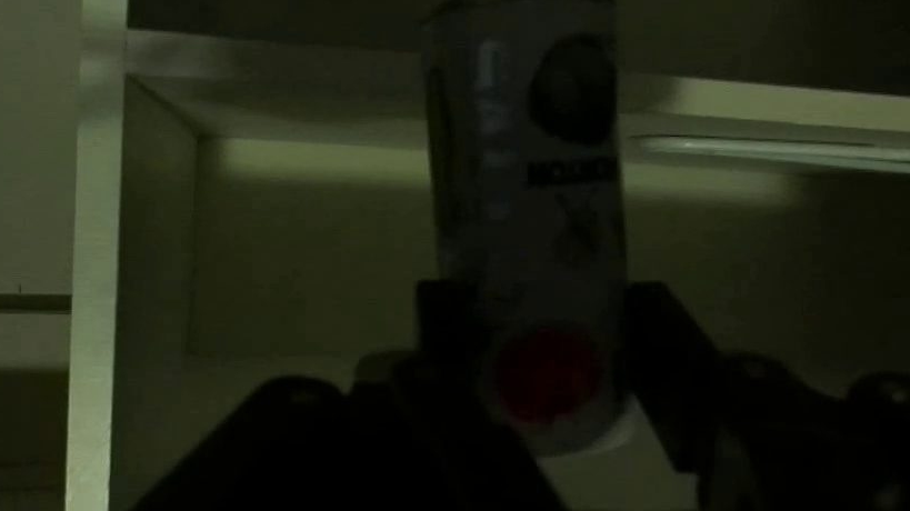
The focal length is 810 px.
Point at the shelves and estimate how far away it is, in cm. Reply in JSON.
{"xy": [883, 109], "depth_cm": 29.7}
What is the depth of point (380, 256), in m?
0.651
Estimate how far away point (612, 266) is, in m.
0.158
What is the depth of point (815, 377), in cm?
72.4
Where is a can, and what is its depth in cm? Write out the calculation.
Pixel: (517, 197)
Opposite edges: (435, 228), (625, 220)
Apparent size = √((625 − 435)² + (228 − 220)²) = 190 px
True size ≈ 3.7 cm
Distance = focal length × true size ÷ apparent size = 810 × 3.7 ÷ 190 = 15.8 cm
